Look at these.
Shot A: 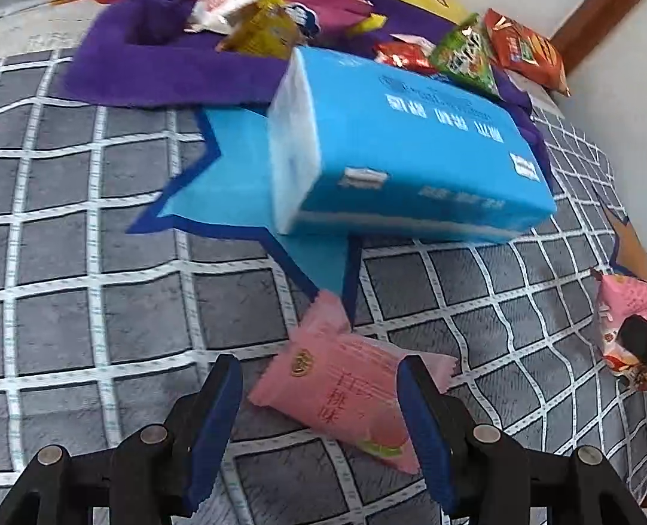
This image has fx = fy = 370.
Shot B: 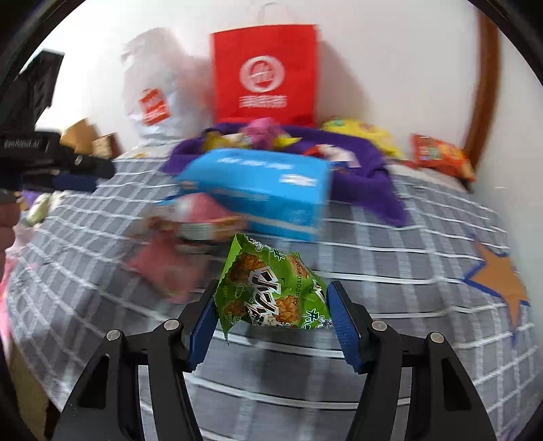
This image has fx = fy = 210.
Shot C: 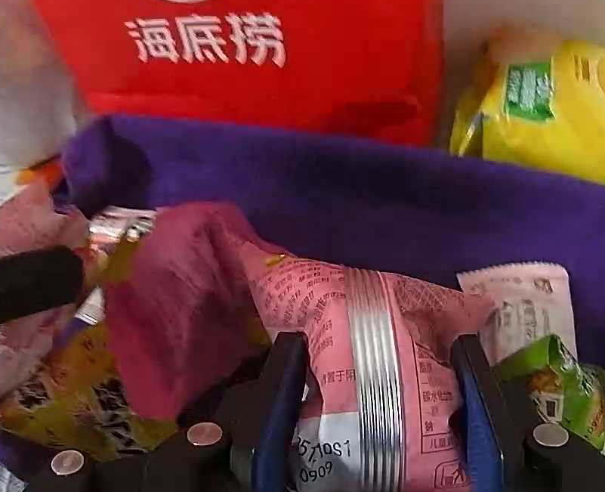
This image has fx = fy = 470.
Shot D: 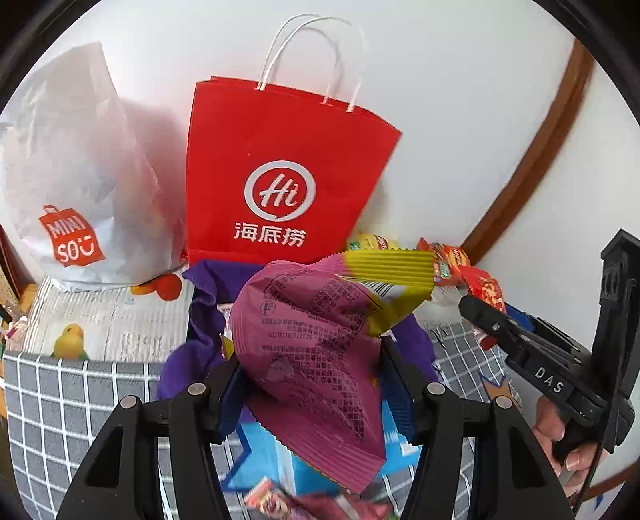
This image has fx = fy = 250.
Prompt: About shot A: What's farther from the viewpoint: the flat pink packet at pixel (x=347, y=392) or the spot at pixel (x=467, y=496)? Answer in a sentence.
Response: Of the flat pink packet at pixel (x=347, y=392) and the spot at pixel (x=467, y=496), the one with the larger depth is the flat pink packet at pixel (x=347, y=392).

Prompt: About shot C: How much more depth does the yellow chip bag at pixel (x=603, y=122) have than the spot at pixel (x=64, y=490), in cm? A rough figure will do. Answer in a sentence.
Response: The extra depth of the yellow chip bag at pixel (x=603, y=122) over the spot at pixel (x=64, y=490) is 14 cm.

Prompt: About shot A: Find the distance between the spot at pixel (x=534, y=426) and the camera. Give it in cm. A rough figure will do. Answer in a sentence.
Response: Relative to the camera, the spot at pixel (x=534, y=426) sits at a depth of 17 cm.

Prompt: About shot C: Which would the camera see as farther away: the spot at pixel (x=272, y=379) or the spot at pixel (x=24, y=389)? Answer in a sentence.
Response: From the camera's viewpoint, the farther of the spot at pixel (x=272, y=379) and the spot at pixel (x=24, y=389) is the spot at pixel (x=24, y=389).

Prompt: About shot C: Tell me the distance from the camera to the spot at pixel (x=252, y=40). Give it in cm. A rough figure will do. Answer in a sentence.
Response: The camera's distance to the spot at pixel (x=252, y=40) comes out to 21 cm.

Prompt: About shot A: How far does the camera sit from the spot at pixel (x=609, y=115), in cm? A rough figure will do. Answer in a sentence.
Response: The depth of the spot at pixel (x=609, y=115) is 48 cm.

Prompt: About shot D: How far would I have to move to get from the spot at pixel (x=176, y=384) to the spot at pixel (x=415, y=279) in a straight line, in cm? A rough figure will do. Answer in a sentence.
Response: Measured point to point, the spot at pixel (x=176, y=384) and the spot at pixel (x=415, y=279) are 23 cm apart.

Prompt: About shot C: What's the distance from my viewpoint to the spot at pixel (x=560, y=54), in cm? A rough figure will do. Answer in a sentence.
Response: By my estimate, the spot at pixel (x=560, y=54) is 22 cm from the camera.

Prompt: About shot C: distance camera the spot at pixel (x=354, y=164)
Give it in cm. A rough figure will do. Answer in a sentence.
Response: The camera's distance to the spot at pixel (x=354, y=164) comes out to 23 cm.

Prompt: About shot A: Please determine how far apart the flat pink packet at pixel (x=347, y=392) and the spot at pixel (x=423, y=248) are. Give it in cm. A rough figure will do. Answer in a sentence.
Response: The straight-line distance between the flat pink packet at pixel (x=347, y=392) and the spot at pixel (x=423, y=248) is 10 cm.

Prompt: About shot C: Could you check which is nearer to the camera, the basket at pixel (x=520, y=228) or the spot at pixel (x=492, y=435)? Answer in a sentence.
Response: The basket at pixel (x=520, y=228) and the spot at pixel (x=492, y=435) differ in depth, and the closer of them is the spot at pixel (x=492, y=435).

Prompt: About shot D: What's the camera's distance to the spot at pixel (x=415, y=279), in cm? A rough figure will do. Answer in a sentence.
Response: The camera is separated from the spot at pixel (x=415, y=279) by 9 cm.

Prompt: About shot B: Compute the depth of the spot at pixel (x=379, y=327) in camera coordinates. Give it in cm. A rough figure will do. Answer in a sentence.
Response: The spot at pixel (x=379, y=327) has a depth from the camera of 7 cm.

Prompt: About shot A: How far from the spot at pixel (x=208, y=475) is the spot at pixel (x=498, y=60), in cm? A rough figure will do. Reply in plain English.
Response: Straight-line distance, the spot at pixel (x=498, y=60) to the spot at pixel (x=208, y=475): 60 cm.

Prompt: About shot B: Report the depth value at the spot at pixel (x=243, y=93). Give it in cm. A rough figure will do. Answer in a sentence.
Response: The spot at pixel (x=243, y=93) is at a depth of 39 cm.

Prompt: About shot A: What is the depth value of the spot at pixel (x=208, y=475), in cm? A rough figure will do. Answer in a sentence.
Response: By my estimate, the spot at pixel (x=208, y=475) is 7 cm from the camera.

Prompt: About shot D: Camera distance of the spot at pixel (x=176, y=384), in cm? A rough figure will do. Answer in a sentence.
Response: Looking through the camera, the spot at pixel (x=176, y=384) is about 20 cm away.

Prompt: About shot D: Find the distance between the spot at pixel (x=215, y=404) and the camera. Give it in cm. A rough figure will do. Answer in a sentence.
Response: In camera coordinates, the spot at pixel (x=215, y=404) has a depth of 7 cm.

